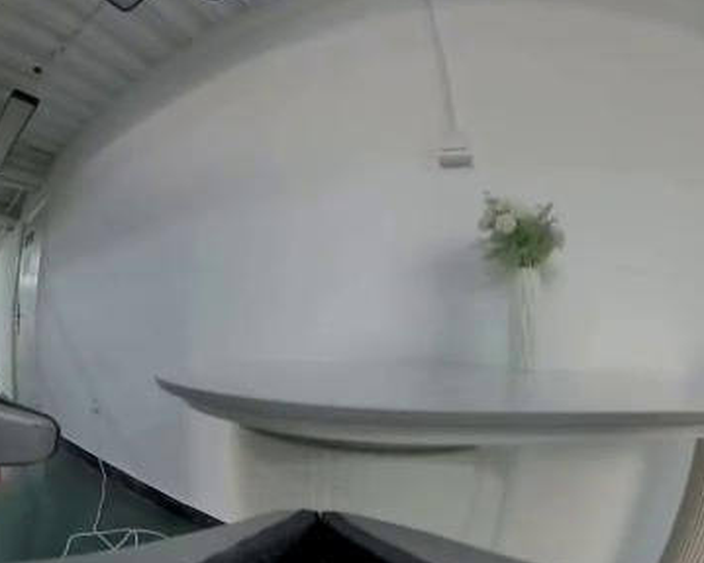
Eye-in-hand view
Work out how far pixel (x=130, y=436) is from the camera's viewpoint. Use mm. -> 1024 mm
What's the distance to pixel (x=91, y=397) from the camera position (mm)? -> 1183 mm
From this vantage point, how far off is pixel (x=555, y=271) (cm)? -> 67.6 cm
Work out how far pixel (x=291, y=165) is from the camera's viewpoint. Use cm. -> 99.7 cm
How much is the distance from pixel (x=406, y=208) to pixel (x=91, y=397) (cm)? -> 180.2 cm
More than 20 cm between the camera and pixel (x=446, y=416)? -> No
